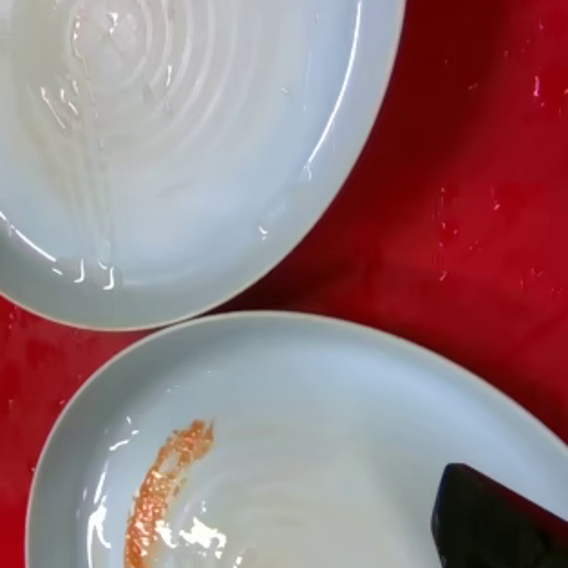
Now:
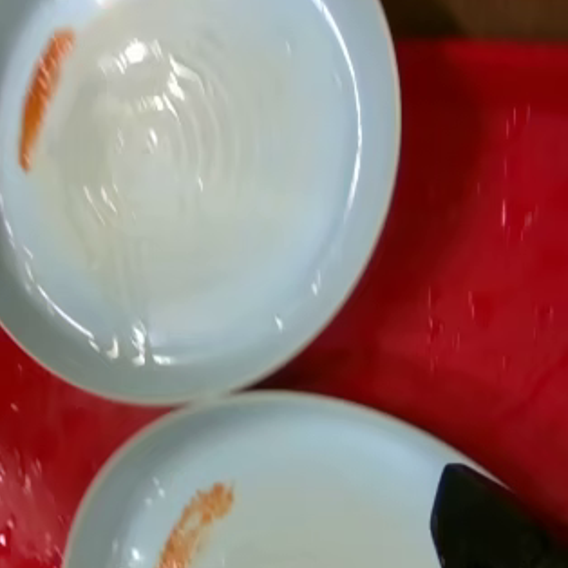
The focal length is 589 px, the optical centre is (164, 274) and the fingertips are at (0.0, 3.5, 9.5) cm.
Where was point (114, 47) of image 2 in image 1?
out of view
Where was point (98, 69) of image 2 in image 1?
out of view
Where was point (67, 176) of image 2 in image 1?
[21, 75]
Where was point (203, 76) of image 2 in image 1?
out of view
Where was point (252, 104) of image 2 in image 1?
out of view
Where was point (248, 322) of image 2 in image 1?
[228, 234]
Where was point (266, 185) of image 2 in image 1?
[246, 67]
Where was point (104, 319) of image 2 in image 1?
[67, 240]
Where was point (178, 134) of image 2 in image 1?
[142, 11]
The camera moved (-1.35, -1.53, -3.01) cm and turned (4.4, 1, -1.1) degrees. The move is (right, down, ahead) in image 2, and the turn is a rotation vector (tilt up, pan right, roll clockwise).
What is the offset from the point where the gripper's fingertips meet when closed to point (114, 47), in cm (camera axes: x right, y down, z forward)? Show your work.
Same point in image 1: out of view, so can't triangulate
Depth ≈ 22.6 cm
Right of the camera = (x − centre x) × depth / focal length = (114 − 164) × 22.6 / 589 = -1.9 cm
Down from the camera = (y − centre y) × depth / focal length = (47 − 274) × 22.6 / 589 = -8.7 cm
Offset = (right, down, depth) − fingertips = (-1.9, -8.7, 22.6) − (0.0, 3.5, 9.5) = (-1.9, -12.2, 13.1) cm
Between the fingers? no
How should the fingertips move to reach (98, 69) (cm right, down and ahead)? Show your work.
Same point in image 1: out of view, so can't triangulate
Depth ≈ 23.0 cm
Right of the camera = (x − centre x) × depth / focal length = (98 − 164) × 23.0 / 589 = -2.6 cm
Down from the camera = (y − centre y) × depth / focal length = (69 − 274) × 23.0 / 589 = -8.0 cm
Offset = (right, down, depth) − fingertips = (-2.6, -8.0, 23.0) − (0.0, 3.5, 9.5) = (-2.6, -11.5, 13.5) cm
Between the fingers? no
